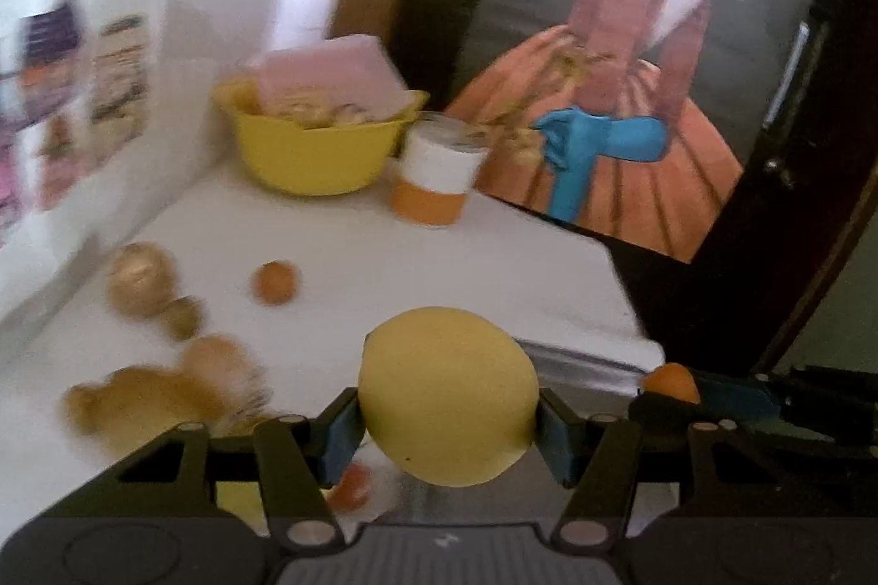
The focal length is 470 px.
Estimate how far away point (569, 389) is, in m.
0.339
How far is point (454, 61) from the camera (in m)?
0.716
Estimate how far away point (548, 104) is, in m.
0.750
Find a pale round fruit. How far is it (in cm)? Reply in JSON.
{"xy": [449, 389], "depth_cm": 12.4}
